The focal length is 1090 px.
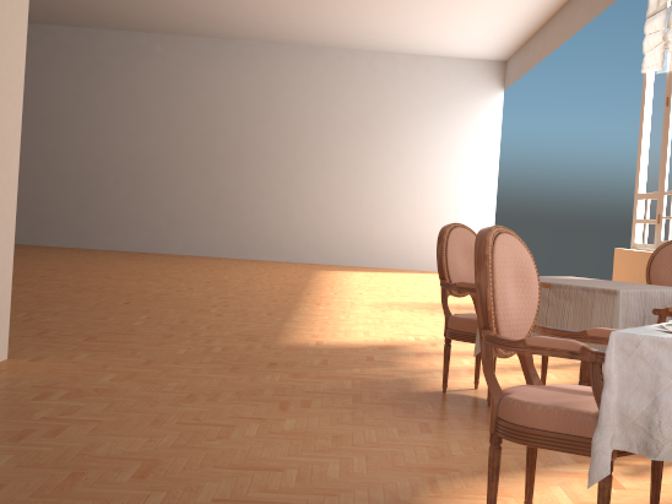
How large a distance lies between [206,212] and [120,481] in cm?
1668

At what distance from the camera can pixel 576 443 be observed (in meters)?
2.98

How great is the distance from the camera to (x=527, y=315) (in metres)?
3.42

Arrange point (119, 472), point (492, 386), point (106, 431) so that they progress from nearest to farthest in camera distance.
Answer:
point (492, 386), point (119, 472), point (106, 431)

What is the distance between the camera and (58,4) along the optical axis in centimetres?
1789

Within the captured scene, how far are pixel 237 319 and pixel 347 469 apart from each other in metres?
5.25

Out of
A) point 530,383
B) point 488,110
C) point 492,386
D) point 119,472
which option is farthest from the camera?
point 488,110

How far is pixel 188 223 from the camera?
2022 cm

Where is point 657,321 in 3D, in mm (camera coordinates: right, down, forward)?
(1468, 320, 4867)

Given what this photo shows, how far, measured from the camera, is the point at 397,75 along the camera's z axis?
65.9ft

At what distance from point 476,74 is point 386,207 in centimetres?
299

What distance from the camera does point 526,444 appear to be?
3072mm

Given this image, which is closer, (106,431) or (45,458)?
(45,458)

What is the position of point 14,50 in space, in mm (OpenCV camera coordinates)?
(-1718, -1079, 5982)

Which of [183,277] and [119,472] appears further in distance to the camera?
[183,277]

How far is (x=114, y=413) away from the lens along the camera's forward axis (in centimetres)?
483

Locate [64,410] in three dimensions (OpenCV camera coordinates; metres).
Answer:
(-1.18, 0.69, 4.85)

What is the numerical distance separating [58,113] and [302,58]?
4.52m

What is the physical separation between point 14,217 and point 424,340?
3.47 m

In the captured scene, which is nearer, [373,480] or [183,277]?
[373,480]

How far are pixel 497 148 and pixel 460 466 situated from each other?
1639 centimetres

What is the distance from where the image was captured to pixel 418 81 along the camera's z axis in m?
20.1

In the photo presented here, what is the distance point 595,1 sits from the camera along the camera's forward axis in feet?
41.4
